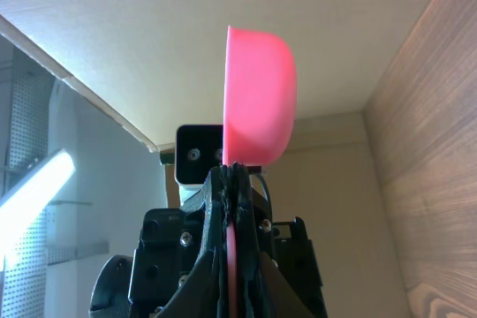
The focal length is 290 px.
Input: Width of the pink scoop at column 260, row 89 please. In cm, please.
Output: 3.2 cm.
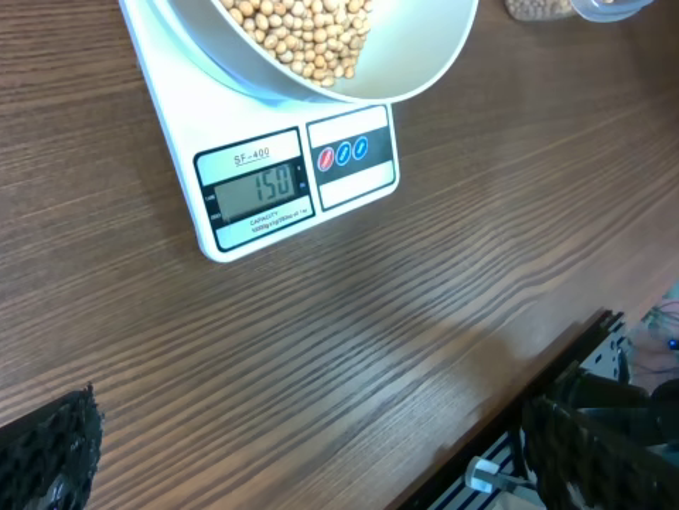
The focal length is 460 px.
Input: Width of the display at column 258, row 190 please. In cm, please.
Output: 2.0 cm.
